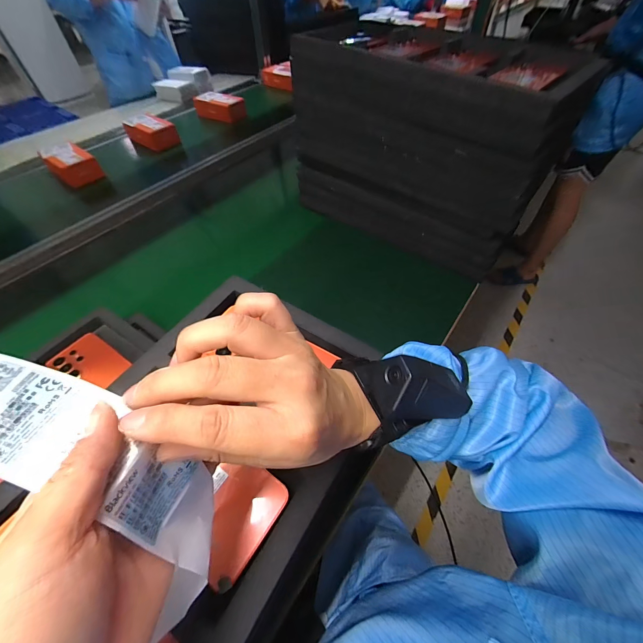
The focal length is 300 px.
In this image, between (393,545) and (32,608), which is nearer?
(32,608)

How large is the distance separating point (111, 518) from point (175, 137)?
1.245 meters

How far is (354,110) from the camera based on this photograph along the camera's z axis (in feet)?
1.786

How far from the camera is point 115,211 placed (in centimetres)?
77.6

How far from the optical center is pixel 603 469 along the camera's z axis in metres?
0.191

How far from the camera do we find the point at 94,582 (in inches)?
4.02

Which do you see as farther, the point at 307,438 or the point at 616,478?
the point at 616,478

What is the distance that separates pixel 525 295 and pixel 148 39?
2.058 m

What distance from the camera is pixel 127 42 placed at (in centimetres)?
121.1

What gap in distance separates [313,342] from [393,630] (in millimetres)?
233

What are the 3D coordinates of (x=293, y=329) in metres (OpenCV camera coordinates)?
(-0.016, 0.005, 0.172)

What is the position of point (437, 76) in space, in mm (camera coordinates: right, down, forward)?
(164, -347, 418)

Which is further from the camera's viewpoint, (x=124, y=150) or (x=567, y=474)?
(x=124, y=150)

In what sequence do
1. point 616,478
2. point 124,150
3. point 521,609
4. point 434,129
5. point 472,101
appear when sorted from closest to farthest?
point 521,609 → point 616,478 → point 472,101 → point 434,129 → point 124,150

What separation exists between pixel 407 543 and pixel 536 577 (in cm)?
34.5

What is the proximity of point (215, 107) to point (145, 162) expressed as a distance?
342 mm

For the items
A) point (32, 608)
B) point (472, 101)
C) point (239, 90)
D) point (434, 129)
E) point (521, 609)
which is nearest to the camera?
point (32, 608)

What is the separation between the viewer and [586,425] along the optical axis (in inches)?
9.16

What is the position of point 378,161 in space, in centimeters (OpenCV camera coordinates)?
(11.0, -31.0, 57.2)

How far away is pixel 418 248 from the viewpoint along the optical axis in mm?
612

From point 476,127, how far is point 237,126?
1.027 meters

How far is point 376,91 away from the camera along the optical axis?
1.624 feet

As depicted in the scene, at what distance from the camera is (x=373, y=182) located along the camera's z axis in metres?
0.612
